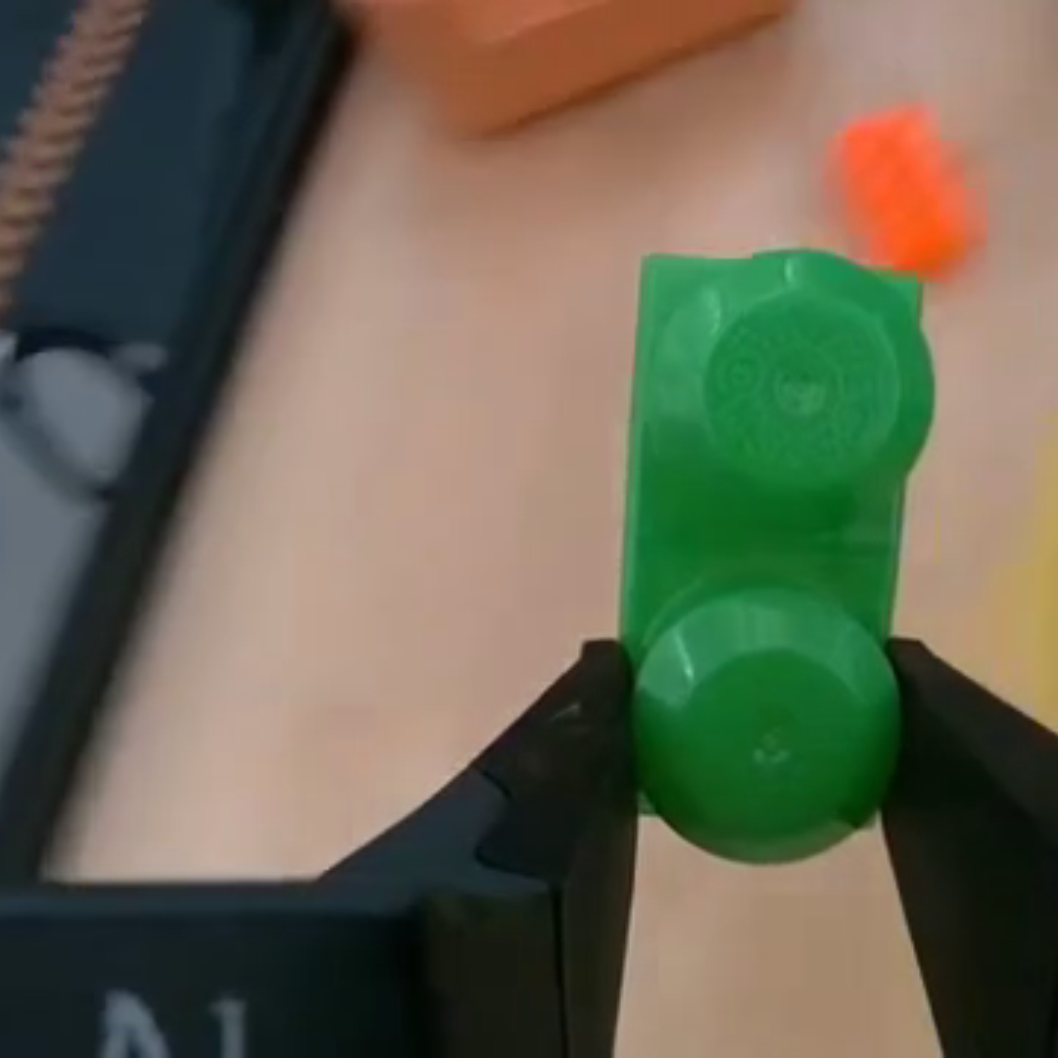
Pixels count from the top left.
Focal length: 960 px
The estimated width of the green block is 0.027 m.
Along its longest axis, the green block measures 0.055 m.
The distance between the lens and the green block is 0.093 m.
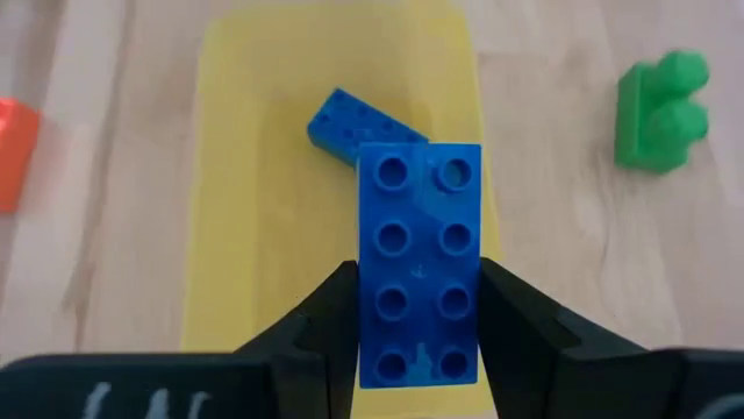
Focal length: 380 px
The estimated width of the blue block is 0.030 m.
Along its longest axis, the blue block measures 0.060 m.
The distance between the lens and the blue block is 0.092 m.
